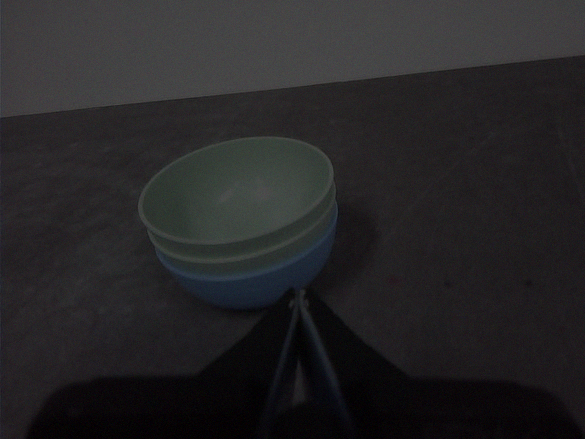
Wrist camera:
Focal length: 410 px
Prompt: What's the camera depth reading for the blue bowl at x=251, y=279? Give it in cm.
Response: 25.5

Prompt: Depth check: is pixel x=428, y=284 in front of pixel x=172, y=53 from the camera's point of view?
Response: yes

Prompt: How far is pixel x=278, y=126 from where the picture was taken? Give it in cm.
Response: 60.0

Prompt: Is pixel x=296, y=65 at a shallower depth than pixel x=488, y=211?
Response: no

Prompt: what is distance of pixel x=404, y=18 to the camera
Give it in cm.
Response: 66.6

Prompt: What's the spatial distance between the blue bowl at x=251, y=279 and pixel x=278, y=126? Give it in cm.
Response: 38.5

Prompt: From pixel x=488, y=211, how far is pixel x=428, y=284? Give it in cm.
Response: 10.7

